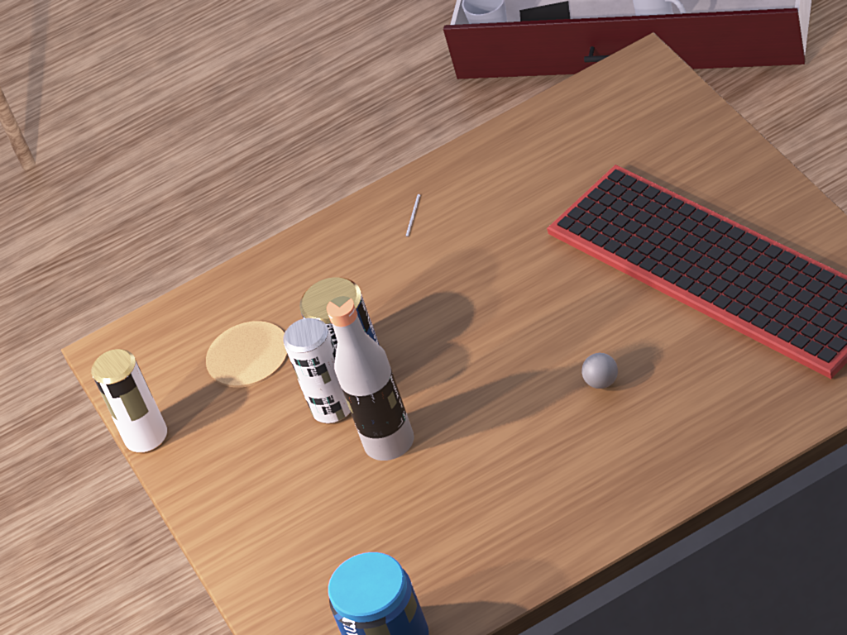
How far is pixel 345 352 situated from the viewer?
2.680 metres

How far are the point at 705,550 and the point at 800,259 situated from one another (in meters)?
0.630

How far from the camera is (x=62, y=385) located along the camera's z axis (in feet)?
13.774

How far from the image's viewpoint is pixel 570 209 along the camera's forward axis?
298.4 centimetres

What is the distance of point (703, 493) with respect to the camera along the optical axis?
8.717 feet

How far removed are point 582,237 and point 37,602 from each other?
53.26 inches

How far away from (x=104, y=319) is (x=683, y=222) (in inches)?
64.10

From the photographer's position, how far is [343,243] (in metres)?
3.053

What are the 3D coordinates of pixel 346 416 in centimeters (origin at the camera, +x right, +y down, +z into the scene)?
(-9.1, 11.6, 284.5)

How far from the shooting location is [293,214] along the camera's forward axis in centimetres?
436.4

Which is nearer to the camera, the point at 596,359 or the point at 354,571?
the point at 354,571

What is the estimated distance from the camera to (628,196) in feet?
9.753

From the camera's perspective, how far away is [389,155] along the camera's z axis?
441.4cm

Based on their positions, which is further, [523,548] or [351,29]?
[351,29]

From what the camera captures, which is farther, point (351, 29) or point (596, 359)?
point (351, 29)

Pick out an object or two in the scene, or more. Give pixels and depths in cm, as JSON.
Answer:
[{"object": "ball", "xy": [600, 370], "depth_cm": 276.3}, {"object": "keyboard", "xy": [713, 266], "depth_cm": 286.1}]

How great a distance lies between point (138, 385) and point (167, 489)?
128mm

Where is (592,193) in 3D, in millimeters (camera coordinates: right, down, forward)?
(208, -152, 2989)
